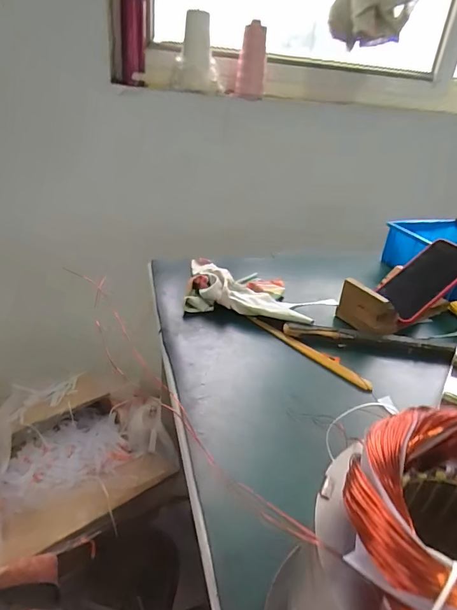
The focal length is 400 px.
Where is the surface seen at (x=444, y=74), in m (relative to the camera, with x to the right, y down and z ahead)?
(0.688, -0.733, 1.283)

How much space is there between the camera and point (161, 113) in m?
1.264

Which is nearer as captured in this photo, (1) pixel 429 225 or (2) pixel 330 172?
(1) pixel 429 225

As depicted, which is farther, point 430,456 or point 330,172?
point 330,172

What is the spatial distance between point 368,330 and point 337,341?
0.187 feet

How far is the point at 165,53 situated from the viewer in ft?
3.252

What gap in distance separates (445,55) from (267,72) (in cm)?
64.3

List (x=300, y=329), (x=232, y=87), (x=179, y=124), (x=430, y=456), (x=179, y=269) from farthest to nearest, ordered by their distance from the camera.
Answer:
(x=179, y=124), (x=232, y=87), (x=179, y=269), (x=300, y=329), (x=430, y=456)

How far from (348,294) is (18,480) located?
0.791 metres

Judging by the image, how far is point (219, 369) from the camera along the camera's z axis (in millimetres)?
511

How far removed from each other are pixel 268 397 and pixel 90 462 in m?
0.636

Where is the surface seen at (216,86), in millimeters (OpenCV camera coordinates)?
(-30, -528, 977)

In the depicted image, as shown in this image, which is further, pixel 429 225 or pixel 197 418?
pixel 429 225

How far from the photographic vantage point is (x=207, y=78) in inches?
37.81

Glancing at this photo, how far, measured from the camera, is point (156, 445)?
2.950 ft

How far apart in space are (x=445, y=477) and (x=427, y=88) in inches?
52.89

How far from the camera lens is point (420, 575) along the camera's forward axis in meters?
0.154

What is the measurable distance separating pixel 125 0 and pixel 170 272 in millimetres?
574

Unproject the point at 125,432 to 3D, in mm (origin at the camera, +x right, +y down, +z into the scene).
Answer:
(-256, 316, 1003)

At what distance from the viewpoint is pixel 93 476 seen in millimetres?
849

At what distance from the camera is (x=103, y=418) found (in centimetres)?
106.3

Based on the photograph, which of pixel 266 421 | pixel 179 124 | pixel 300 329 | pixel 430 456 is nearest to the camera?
pixel 430 456

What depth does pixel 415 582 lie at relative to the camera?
154mm
